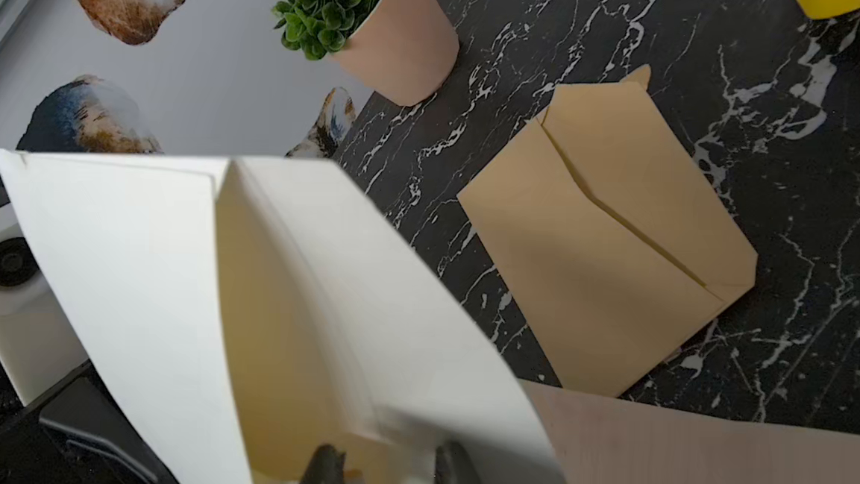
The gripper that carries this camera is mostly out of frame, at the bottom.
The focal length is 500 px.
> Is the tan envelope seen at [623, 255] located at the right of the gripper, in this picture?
Yes.
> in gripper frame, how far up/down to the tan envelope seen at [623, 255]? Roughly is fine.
0.09 meters down.
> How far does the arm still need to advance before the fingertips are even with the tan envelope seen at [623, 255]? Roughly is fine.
0.19 meters forward.
